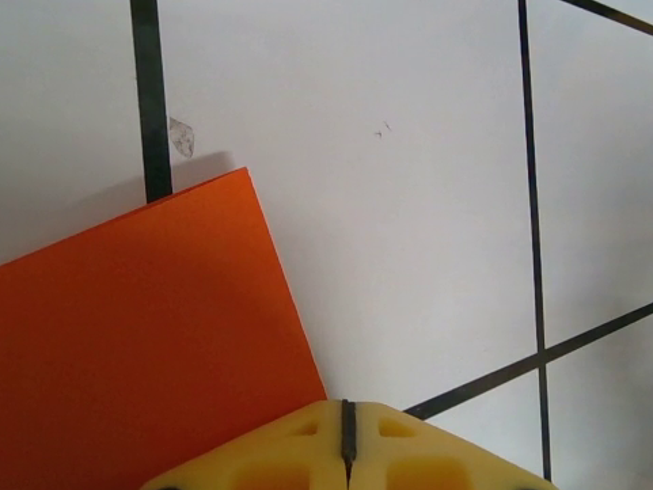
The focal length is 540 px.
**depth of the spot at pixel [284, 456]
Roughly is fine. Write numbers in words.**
Seventy-three millimetres

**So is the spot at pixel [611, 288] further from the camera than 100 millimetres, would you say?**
Yes

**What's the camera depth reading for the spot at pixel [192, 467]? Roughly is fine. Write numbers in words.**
Seventy-one millimetres

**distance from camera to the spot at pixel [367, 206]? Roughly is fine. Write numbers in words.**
One hundred three millimetres

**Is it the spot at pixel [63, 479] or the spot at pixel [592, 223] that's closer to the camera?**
The spot at pixel [63, 479]

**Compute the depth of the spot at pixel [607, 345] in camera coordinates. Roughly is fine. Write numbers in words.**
One hundred sixty-six millimetres

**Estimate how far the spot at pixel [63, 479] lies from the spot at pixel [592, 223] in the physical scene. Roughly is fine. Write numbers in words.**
One hundred fifty-one millimetres

